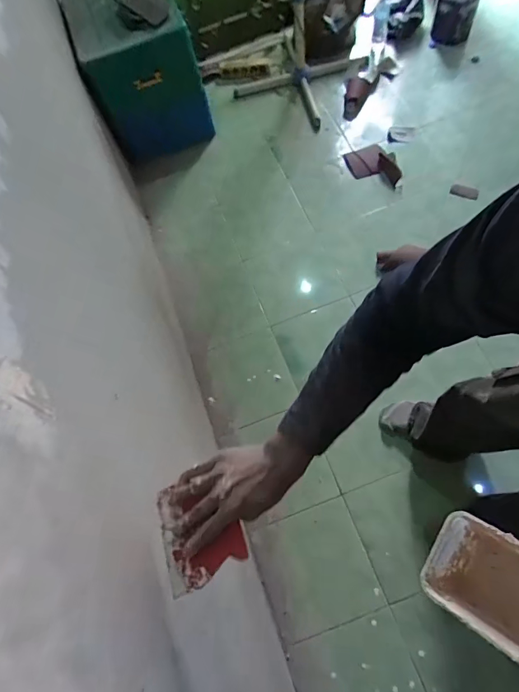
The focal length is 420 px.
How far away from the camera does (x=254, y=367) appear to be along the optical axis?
55.19 inches

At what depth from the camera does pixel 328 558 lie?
1145mm

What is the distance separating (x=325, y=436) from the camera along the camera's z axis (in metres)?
0.503

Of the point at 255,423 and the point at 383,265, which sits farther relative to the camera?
the point at 383,265

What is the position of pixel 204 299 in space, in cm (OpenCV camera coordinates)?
(-18.9, -16.2, 144.6)

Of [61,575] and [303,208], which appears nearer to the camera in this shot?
[61,575]

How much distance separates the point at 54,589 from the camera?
332 millimetres

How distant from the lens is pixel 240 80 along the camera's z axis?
6.274ft

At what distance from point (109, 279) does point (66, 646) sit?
112.3 centimetres

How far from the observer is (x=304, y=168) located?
1.703 meters

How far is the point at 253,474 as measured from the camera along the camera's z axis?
1.614ft

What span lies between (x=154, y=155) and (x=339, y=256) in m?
0.850

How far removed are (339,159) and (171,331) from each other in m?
0.989

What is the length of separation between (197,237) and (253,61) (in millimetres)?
911

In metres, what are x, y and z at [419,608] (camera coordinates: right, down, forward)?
(0.413, 0.678, 1.080)

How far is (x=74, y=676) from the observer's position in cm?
32.0

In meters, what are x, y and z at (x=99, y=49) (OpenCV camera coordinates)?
(-0.545, -1.014, 1.438)

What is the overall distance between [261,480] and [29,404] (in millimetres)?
258

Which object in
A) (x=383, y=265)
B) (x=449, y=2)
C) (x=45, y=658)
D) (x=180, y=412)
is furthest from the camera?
(x=449, y=2)

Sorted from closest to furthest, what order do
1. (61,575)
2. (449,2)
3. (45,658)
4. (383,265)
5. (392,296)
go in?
(45,658) → (61,575) → (392,296) → (383,265) → (449,2)

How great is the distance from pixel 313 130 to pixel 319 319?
899 mm

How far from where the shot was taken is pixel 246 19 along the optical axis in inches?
71.93

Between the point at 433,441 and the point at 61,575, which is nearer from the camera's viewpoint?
the point at 61,575
